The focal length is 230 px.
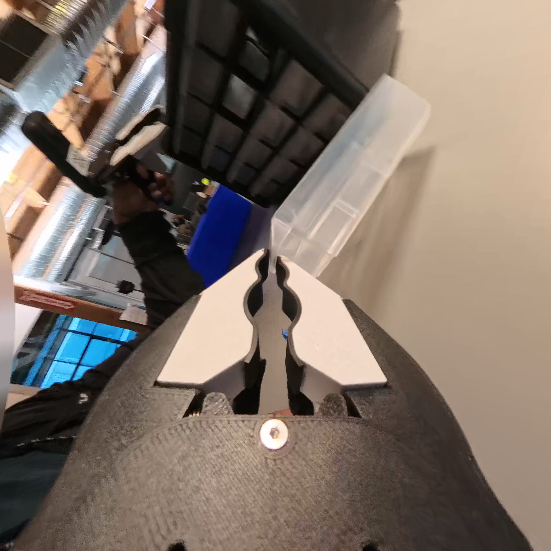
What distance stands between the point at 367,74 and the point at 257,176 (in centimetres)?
19.9

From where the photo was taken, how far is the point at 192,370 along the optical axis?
0.220ft

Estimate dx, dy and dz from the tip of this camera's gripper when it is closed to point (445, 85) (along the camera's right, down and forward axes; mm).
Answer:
(134, -134, 28)

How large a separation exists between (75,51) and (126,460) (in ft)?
12.378

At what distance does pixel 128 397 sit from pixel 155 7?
287.16 inches

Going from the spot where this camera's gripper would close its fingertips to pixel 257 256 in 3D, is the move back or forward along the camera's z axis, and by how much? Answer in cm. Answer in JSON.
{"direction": "back", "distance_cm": 2.9}

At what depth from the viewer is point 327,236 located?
14.4 centimetres

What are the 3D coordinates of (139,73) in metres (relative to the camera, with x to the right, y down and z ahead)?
(-2.714, -4.052, 4.626)

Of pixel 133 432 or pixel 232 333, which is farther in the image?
pixel 232 333

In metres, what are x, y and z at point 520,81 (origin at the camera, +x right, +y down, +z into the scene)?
(0.139, -0.110, 0.131)

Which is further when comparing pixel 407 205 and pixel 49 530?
pixel 407 205

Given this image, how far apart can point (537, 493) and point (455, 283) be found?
81mm

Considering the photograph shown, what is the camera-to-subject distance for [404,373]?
0.224ft

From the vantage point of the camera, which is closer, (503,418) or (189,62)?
(503,418)

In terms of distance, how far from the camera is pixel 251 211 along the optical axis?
626mm

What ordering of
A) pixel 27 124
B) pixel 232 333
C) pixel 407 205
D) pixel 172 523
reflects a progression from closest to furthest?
pixel 172 523 → pixel 232 333 → pixel 407 205 → pixel 27 124

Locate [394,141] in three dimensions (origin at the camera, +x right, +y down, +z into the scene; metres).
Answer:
(0.078, -0.088, 0.152)

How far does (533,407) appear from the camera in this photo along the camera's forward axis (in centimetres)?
8.3

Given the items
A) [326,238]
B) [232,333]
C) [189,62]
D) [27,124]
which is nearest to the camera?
[232,333]

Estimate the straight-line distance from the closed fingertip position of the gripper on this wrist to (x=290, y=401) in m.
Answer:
0.130

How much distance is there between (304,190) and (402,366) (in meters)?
0.111

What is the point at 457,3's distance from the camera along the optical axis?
206mm

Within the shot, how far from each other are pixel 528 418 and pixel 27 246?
5353mm

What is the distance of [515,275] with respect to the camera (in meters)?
0.101

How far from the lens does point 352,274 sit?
0.622ft

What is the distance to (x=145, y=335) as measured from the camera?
0.437 m

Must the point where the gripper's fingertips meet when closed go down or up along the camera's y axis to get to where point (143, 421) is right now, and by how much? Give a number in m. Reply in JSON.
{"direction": "down", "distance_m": 0.050}
